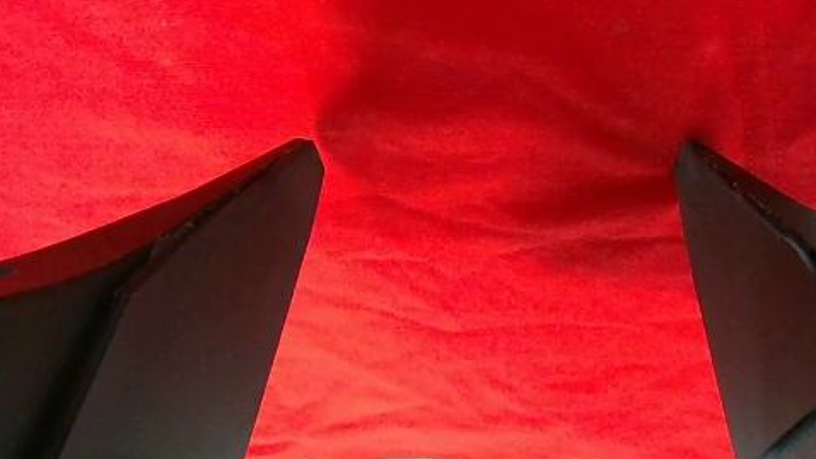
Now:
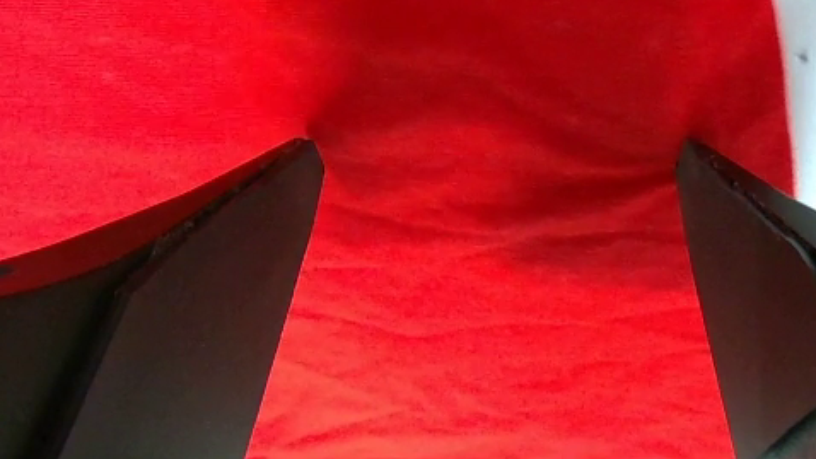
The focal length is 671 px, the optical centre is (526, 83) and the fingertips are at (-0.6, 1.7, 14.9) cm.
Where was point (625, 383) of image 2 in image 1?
[658, 388]
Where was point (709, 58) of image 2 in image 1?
[768, 65]
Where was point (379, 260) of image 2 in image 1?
[421, 253]
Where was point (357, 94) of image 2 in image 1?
[408, 88]
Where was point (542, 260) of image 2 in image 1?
[582, 261]
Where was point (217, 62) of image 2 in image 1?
[272, 50]
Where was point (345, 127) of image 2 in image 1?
[396, 119]
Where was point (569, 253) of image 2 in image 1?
[610, 256]
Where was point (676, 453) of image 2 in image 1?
out of view
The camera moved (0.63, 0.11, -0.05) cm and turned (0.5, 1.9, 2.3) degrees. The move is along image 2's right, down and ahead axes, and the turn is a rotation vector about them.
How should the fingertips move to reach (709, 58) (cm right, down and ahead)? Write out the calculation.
In image 1: (768, 65)
Lens distortion: small
With the camera's turn undone = (768, 65) rotated by (-0.5, -1.9, -2.3) degrees = (742, 62)
Shift in x = 742 − 709 = 33 px
Pixels from centre = 742 − 526 = 216 px
Depth = (focal length × move right − pixels from centre × move ahead) / shift = (671 × 0.63 − 216 × (-0.05)) / 33 = (422.73 − (-10.8)) / 33 = 433.53 / 33 = 13.1 cm
Right of the camera = (x − centre x) × depth / focal length = (709 − 526) × 13.1 / 671 = 3.6 cm
Down from the camera = (y − centre y) × depth / focal length = (58 − 83) × 13.1 / 671 = -0.5 cm
Offset = (right, down, depth) − fingertips = (3.6, -0.5, 13.1) − (-0.6, 1.7, 14.9) = (4.2, -2.2, -1.8) cm
Would the fingertips close on that exact spot? no
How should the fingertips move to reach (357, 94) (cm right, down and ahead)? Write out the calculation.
In image 1: (408, 88)
Lens distortion: small
With the camera's turn undone = (408, 88) rotated by (-0.5, -1.9, -2.3) degrees = (385, 99)
Shift in x = 385 − 357 = 28 px
Pixels from centre = 385 − 526 = -141 px
Depth = (focal length × move right − pixels from centre × move ahead) / shift = (671 × 0.63 − (-141) × (-0.05)) / 28 = (422.73 − 7.05) / 28 = 415.68 / 28 = 14.8 cm
Right of the camera = (x − centre x) × depth / focal length = (357 − 526) × 14.8 / 671 = -3.7 cm
Down from the camera = (y − centre y) × depth / focal length = (94 − 83) × 14.8 / 671 = 0.2 cm
Offset = (right, down, depth) − fingertips = (-3.7, 0.2, 14.8) − (-0.6, 1.7, 14.9) = (-3.1, -1.5, -0.1) cm
Would the fingertips close on that exact spot? maybe
